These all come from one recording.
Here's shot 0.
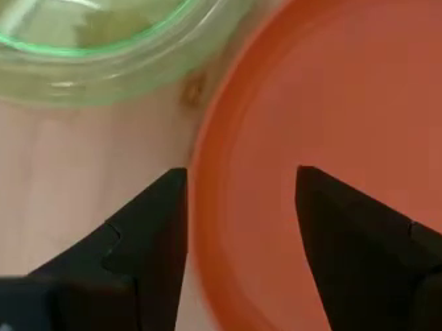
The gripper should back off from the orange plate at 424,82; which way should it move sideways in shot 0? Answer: left
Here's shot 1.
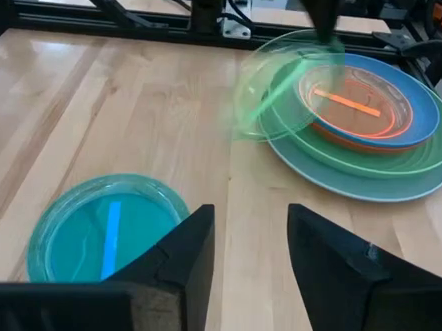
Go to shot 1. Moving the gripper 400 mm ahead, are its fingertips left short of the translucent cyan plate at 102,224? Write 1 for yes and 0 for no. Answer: 0
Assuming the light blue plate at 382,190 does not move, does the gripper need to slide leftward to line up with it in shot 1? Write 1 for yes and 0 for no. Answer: 0
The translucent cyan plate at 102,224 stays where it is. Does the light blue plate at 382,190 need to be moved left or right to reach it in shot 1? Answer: left
